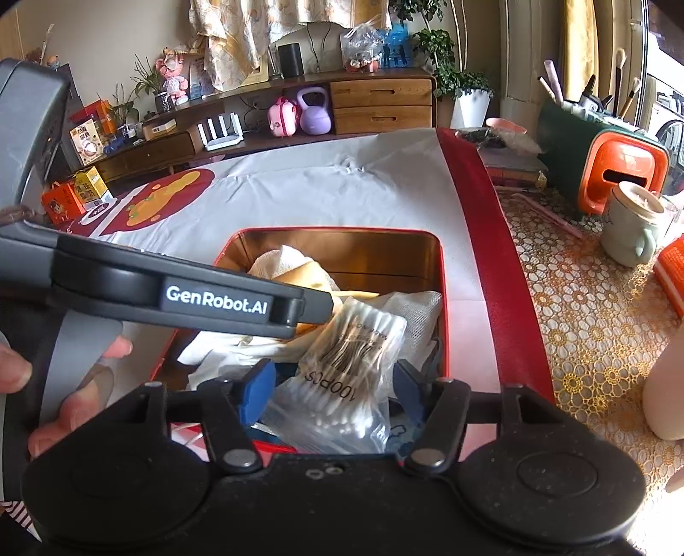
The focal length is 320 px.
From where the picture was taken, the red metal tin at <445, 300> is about 7.7 inches away.
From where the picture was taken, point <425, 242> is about 9.9 inches away.
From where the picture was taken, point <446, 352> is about 6.7 inches away.
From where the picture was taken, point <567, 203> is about 14.4 inches away.
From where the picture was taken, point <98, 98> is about 62.5 inches away.
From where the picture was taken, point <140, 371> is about 10.1 inches away.
